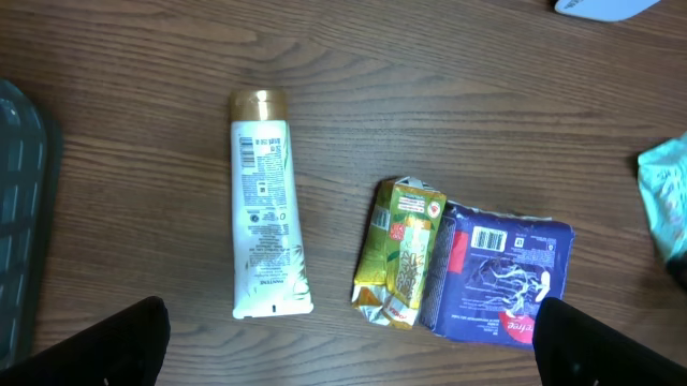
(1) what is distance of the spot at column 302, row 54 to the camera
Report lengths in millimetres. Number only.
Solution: 331
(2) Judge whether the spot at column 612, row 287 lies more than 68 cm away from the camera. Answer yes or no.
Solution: no
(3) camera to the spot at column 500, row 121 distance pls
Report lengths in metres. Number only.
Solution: 0.365
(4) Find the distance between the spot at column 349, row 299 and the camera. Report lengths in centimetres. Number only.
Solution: 35.9
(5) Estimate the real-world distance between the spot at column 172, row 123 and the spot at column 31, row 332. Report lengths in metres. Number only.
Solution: 0.227
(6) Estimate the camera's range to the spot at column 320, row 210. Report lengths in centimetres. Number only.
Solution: 34.6
